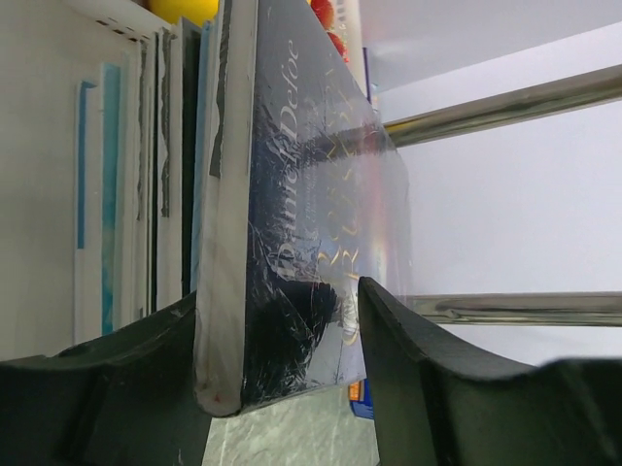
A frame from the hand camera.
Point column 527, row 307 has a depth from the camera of 28 centimeters.
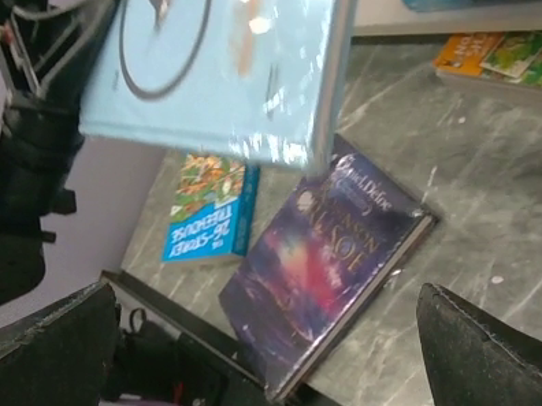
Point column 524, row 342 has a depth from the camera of 10 centimeters.
